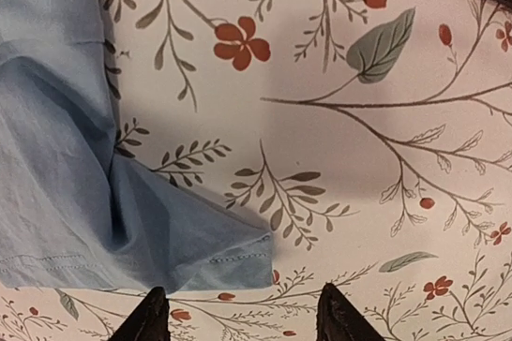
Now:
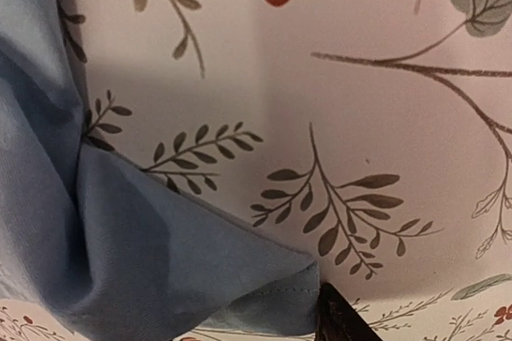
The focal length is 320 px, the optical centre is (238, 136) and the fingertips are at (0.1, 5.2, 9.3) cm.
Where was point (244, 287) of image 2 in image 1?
[220, 251]
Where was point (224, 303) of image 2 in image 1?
[208, 261]
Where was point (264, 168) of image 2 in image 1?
[233, 168]
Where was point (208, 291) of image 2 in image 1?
[198, 252]
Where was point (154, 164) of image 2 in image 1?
[161, 166]
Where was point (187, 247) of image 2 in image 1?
[180, 224]
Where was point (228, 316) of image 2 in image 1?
[209, 277]
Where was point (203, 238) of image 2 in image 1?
[191, 218]
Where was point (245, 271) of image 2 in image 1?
[220, 240]
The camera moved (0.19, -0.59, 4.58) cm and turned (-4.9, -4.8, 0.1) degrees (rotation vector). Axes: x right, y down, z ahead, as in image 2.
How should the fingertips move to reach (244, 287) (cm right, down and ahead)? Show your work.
Same point in image 1: (220, 251)
Lens distortion: too large to triangulate
Depth by eye ~ 7.7 cm
Right of the camera ~ 0.2 cm
Down from the camera ~ 3.9 cm
From the fingertips = (right, down, depth) - fingertips = (0.2, 3.9, 7.7) - (0.1, 5.2, 9.3) = (0.1, -1.3, -1.6) cm
Is that point where the fingertips would close? no
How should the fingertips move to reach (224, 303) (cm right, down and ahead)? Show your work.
Same point in image 1: (208, 261)
Lens distortion: too large to triangulate
Depth by eye ~ 7.6 cm
Right of the camera ~ -0.4 cm
Down from the camera ~ 4.4 cm
From the fingertips = (right, down, depth) - fingertips = (-0.4, 4.4, 7.6) - (0.1, 5.2, 9.3) = (-0.5, -0.8, -1.7) cm
Is that point where the fingertips would close? maybe
